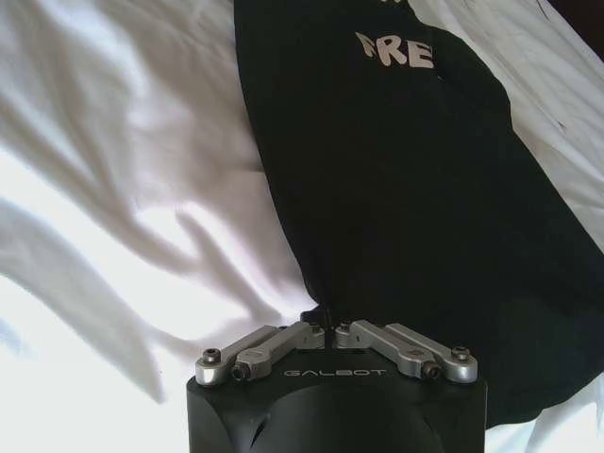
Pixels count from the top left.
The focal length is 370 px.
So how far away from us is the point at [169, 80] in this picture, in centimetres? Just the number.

23.9

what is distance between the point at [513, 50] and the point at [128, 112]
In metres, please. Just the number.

0.883

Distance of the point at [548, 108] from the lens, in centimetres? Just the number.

72.5

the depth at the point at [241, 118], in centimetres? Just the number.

26.9

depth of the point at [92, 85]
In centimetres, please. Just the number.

21.4

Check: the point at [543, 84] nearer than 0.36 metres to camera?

Nope.

